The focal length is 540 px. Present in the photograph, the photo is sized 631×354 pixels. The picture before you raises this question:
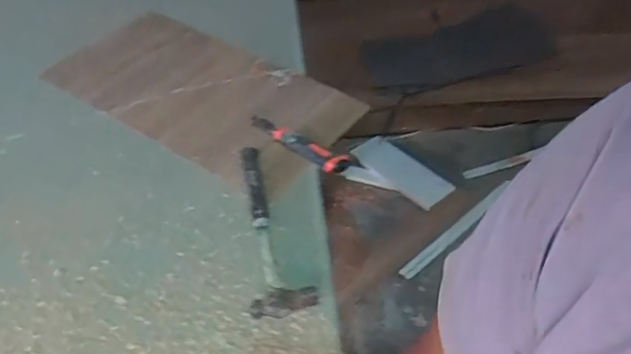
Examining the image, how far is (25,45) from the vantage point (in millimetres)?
1537

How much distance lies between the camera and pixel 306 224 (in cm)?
82.1

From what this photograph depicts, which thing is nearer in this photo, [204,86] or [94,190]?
[94,190]

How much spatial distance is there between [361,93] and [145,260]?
1.444m

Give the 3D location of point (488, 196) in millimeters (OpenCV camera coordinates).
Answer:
(646, 73, 2030)

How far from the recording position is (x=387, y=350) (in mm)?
1559

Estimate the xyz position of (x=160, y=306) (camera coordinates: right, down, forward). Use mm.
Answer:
(-207, 173, 719)

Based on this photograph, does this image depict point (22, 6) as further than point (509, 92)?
No

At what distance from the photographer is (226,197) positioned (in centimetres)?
84.7

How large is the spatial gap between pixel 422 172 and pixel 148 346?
1525 millimetres

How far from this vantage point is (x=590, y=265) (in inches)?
8.73

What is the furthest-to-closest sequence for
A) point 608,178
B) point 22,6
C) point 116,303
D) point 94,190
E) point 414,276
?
point 414,276
point 22,6
point 94,190
point 116,303
point 608,178

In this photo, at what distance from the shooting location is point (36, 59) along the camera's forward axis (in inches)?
61.57

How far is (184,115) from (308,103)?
0.766ft

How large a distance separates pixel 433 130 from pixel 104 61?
1.448m

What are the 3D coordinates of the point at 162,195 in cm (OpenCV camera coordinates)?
(-24.2, 2.9, 85.5)

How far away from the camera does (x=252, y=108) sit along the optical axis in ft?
3.337

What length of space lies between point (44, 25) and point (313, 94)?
3.064 ft

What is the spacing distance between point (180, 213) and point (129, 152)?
0.172 m

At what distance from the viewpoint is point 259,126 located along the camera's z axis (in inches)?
38.01

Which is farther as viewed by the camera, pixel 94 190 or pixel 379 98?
pixel 379 98

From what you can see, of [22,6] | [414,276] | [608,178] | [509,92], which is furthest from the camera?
[509,92]

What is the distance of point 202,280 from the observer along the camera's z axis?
74.7 centimetres
